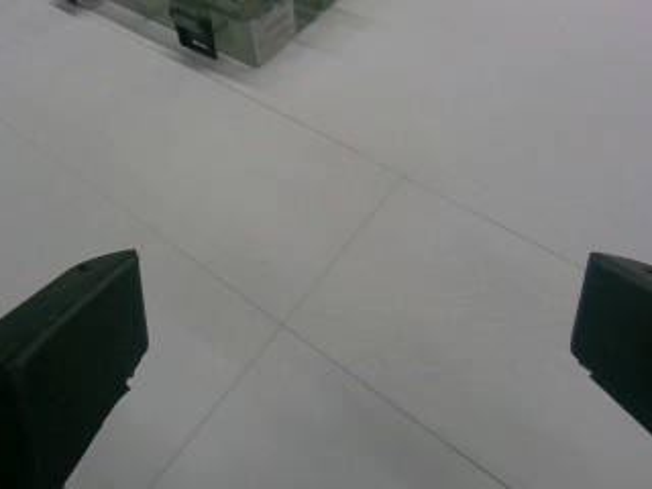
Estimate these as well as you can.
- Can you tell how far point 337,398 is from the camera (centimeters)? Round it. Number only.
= 17
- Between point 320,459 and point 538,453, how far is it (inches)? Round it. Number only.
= 3
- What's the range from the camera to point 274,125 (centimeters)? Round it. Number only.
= 24
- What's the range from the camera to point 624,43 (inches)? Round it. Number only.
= 10
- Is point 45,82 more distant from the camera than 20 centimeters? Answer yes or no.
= Yes
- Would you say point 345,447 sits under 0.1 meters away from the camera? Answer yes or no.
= No
